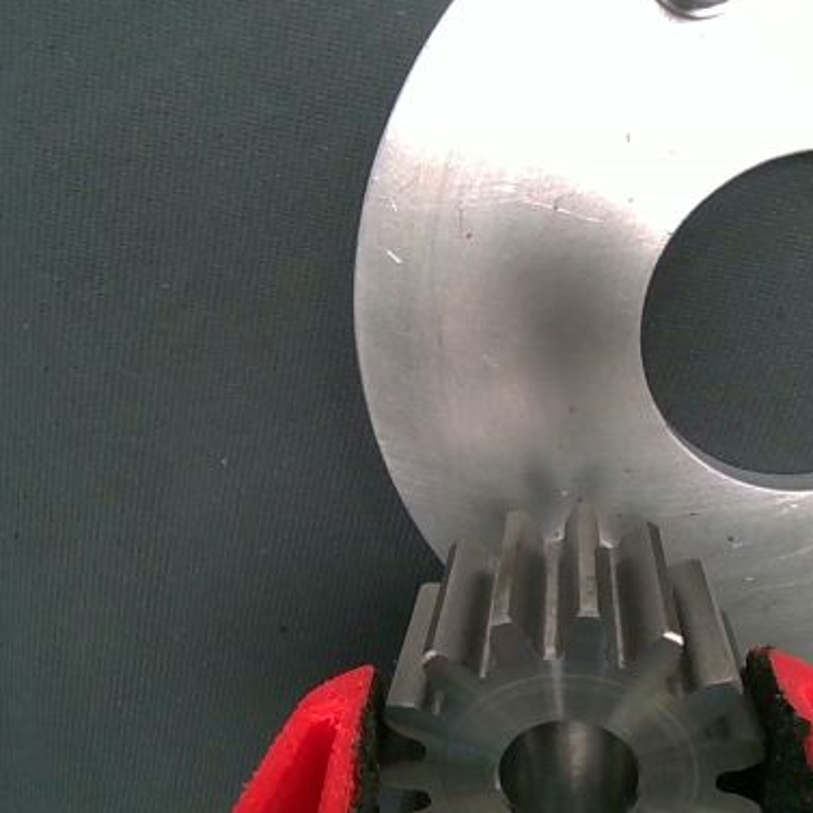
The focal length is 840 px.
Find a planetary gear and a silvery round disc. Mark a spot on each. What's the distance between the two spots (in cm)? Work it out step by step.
Planetary gear: at (568, 764), depth ≈ 9.5 cm
Silvery round disc: at (503, 300), depth ≈ 12.3 cm
Difference in the image plane ≈ 6.0 cm
Depth difference = 12.3 - 9.5 = 2.8 cm
Distance = sqrt(difference in the image plane^2 + depth difference^2) = sqrt(6.0^2 + 2.8^2) = 6.6 cm
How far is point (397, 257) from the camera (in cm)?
12.3
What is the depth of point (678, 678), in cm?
8.7
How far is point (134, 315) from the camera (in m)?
0.14
